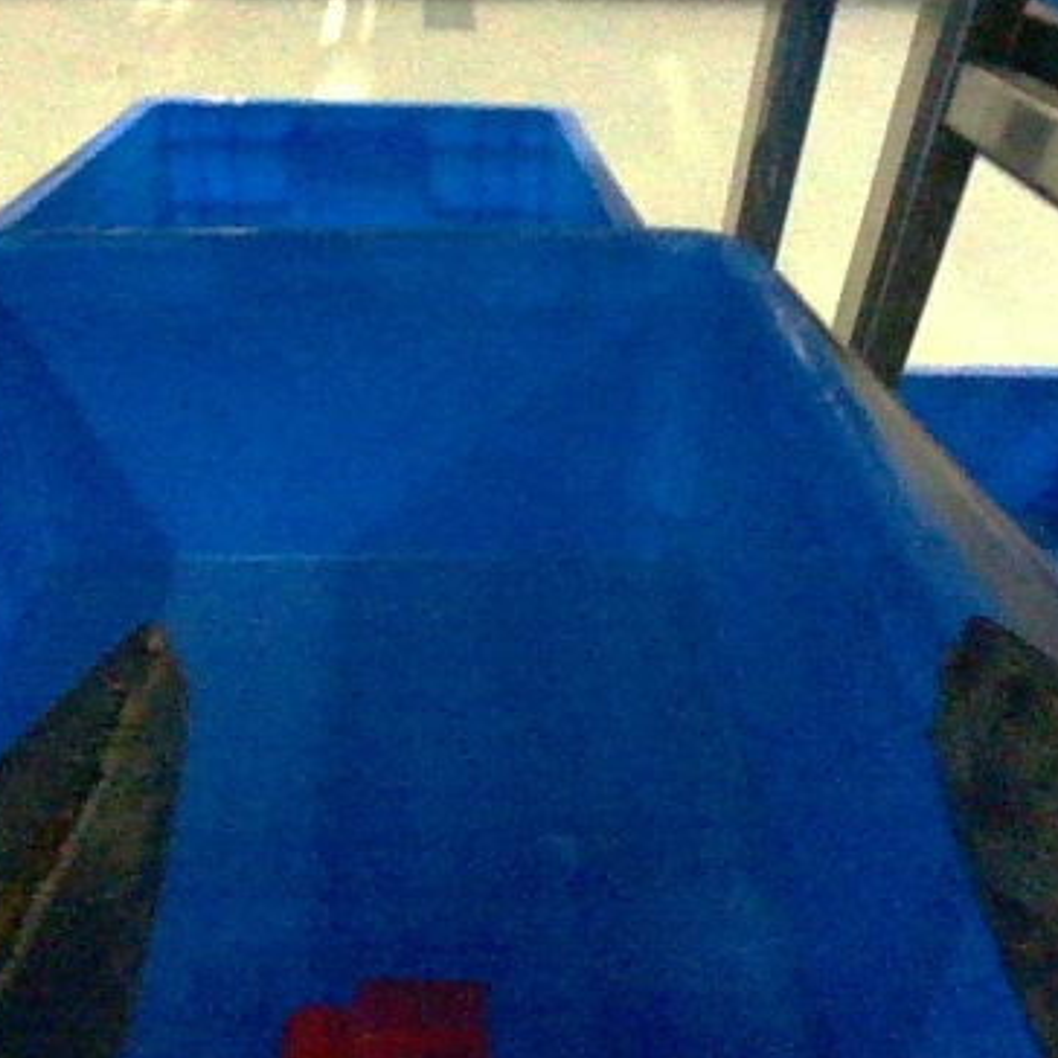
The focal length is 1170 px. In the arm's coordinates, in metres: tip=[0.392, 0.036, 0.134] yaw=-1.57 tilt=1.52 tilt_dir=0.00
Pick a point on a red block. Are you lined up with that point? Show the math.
Red block: pixel (388, 1053)
Where the gripper would land, going straight down: below the image
Gap right in the image ~ -0.015 m
Gap up in the image ~ 0.096 m
Image right, in the arm's axes = (cos(yaw), sin(yaw)) = (cos(-1.57), sin(-1.57)) = (0.001, -1.000)
Image up, in the arm's axes = (-sin(yaw), cos(yaw)) = (1.000, 0.001)
Move = gap right * image right + gap up * image up = -0.015 * (0.001, -1.000) + 0.096 * (1.000, 0.001) = (0.096, 0.015) m
Goal = tip + move = (0.392, 0.036) + (0.096, 0.015) = (0.488, 0.051) m
Distance to move = sqrt(0.096**2 + 0.015**2) = 0.097 m
Lined up (within 0.02 m)? 0.097 >= 0.02, so no
